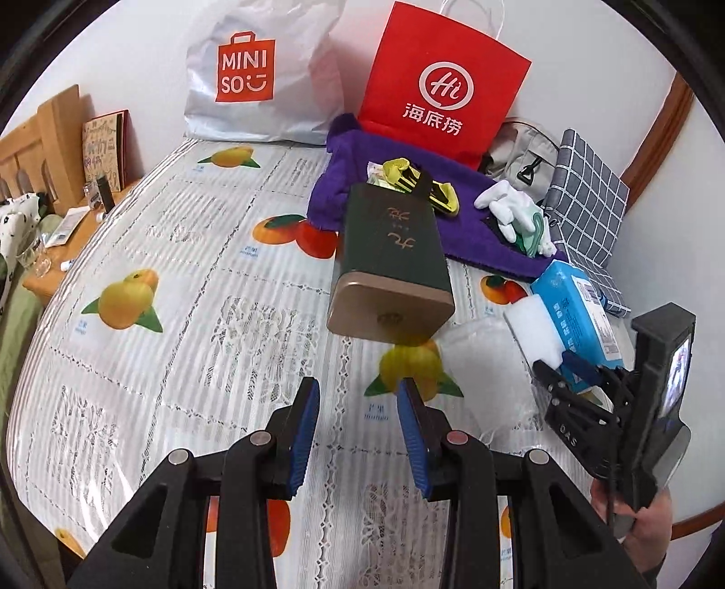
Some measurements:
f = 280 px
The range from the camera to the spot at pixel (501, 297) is twenty-nine centimetres.
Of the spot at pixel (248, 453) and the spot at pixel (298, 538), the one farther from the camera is the spot at pixel (298, 538).
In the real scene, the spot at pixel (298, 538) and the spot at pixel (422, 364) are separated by sixteen centimetres, point to point.
